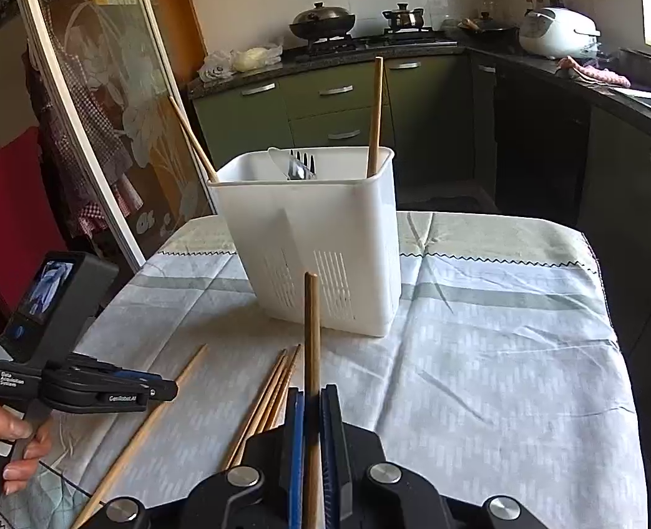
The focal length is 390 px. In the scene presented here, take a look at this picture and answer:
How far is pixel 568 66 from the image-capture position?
0.808 m

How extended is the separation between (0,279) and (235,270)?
816mm

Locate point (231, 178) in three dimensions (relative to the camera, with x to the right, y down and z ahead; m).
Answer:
(-0.081, -0.076, 0.324)

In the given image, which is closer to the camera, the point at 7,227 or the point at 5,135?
the point at 7,227

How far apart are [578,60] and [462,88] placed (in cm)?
60.7

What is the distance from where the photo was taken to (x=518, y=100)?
3.800 feet

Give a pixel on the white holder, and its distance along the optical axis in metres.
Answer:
(309, 247), 0.300 metres

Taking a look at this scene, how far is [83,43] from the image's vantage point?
0.809 metres

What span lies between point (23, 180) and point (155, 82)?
2.164 feet

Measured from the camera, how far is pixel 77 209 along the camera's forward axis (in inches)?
46.27

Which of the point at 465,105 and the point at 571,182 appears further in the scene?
the point at 465,105

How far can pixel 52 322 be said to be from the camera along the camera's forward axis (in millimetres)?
189

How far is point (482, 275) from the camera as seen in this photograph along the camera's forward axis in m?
0.384

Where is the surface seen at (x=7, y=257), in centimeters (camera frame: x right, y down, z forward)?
(-87.6, -5.0, 80.1)

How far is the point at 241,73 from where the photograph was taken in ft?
5.513

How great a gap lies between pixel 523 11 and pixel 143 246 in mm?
2002

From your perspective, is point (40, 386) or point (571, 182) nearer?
point (40, 386)

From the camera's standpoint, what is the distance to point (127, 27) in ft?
3.499
